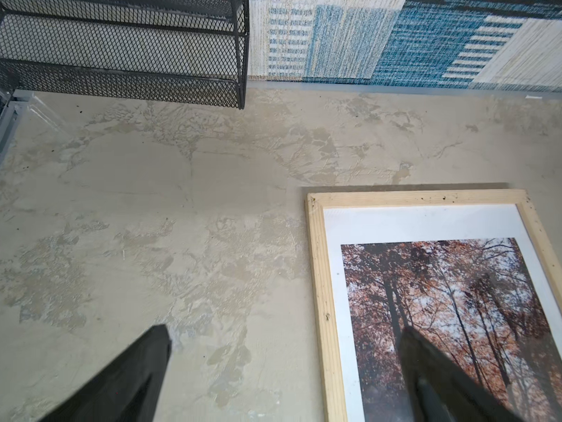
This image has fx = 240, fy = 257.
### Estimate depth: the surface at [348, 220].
33.6cm.

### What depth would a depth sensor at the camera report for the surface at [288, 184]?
34.9cm.

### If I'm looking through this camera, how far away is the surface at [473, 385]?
6.5cm.

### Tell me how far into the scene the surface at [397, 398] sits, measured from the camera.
27.0cm.

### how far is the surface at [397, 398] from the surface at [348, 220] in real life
19.9cm.

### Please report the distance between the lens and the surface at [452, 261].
32.7cm.

